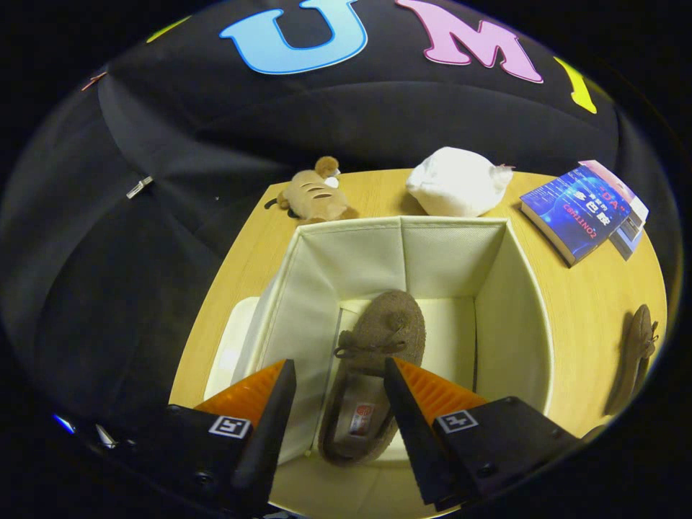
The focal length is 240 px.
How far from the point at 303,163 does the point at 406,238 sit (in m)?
0.514

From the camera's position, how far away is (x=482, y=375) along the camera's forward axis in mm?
185

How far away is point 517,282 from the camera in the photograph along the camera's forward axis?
0.142 meters

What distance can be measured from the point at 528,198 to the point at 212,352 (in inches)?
24.47

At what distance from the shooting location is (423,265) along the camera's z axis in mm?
223

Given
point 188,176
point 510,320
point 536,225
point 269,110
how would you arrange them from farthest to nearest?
1. point 188,176
2. point 269,110
3. point 536,225
4. point 510,320

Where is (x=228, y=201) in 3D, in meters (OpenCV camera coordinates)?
(-0.375, -0.219, 0.677)

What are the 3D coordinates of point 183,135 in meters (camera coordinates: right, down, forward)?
(-0.470, -0.426, 0.475)

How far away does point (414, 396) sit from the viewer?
8.8cm

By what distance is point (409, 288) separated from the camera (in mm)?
261

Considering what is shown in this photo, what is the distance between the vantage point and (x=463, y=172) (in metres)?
0.296

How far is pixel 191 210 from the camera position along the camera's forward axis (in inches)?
24.80

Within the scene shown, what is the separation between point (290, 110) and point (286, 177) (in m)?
0.236

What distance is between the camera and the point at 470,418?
0.057m

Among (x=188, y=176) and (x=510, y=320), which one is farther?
(x=188, y=176)

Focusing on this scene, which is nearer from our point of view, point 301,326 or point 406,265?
point 301,326

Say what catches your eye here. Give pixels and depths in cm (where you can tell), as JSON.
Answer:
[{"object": "table", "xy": [582, 295]}, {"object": "blue book", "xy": [575, 210]}, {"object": "brown plush toy", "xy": [316, 193], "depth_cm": 40.9}, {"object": "open cream fabric storage box", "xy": [514, 288], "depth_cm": 14.7}, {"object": "cream lid", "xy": [233, 346], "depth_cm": 29.4}]

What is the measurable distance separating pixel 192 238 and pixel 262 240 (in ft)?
1.315
